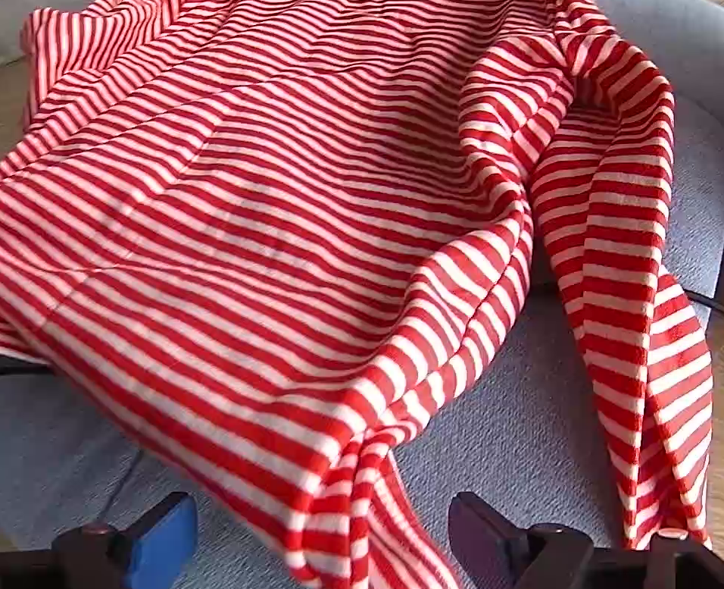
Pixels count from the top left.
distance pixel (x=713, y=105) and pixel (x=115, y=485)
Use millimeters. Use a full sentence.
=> A straight line from pixel (x=713, y=105) to pixel (x=115, y=485) would be 373mm long.
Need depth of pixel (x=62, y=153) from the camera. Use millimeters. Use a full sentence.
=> Pixel (x=62, y=153) lies at roughly 316mm from the camera.
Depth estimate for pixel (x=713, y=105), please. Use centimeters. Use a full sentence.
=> The depth of pixel (x=713, y=105) is 27.1cm.
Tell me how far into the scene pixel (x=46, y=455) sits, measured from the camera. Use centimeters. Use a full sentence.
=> Seen from the camera, pixel (x=46, y=455) lies at a depth of 23.5cm.
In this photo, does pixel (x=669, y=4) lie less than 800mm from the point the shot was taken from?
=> yep
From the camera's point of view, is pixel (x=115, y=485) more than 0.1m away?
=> yep
